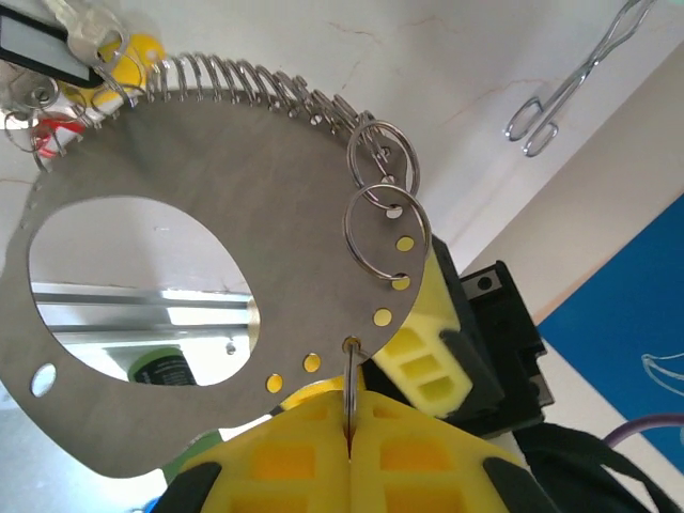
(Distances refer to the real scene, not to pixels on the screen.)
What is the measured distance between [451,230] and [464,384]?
426mm

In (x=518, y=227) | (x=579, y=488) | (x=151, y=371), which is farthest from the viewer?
(x=518, y=227)

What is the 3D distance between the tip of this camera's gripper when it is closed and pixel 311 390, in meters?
0.03

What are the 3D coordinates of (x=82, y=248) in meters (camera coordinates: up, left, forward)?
(0.004, 0.155, 0.249)

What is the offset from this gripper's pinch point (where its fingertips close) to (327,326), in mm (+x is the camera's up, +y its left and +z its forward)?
(15, 6, 23)

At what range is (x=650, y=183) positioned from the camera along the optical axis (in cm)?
59.4

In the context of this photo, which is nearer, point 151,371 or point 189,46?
point 189,46

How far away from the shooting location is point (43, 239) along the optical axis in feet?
0.76

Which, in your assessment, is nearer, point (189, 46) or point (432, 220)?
point (189, 46)

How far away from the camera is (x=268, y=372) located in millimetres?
120

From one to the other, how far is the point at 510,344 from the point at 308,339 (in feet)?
0.26

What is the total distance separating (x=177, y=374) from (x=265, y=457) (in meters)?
0.30

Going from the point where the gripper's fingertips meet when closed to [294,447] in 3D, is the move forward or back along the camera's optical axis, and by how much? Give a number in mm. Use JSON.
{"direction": "back", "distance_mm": 22}

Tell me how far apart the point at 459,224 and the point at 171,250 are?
36.2 cm

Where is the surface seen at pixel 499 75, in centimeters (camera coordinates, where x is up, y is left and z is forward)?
(15.7, -13.7, 36.4)

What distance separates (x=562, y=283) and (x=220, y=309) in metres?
0.52

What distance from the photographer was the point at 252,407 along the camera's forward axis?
0.398 feet

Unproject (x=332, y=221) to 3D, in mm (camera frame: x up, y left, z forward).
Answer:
(10, 3, 124)

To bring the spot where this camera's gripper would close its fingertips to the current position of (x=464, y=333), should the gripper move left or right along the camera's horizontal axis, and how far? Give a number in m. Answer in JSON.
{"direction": "right", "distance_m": 0.032}

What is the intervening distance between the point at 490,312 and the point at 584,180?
0.59m

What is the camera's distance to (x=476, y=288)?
172 mm

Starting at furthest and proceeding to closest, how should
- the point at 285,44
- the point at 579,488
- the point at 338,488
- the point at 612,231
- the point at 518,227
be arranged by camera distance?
the point at 518,227, the point at 612,231, the point at 285,44, the point at 579,488, the point at 338,488

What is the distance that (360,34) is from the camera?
256 millimetres

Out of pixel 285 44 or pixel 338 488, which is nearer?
pixel 338 488

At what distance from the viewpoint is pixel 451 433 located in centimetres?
7.1

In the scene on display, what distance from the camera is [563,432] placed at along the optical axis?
0.646 feet

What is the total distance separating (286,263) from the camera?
0.12 m
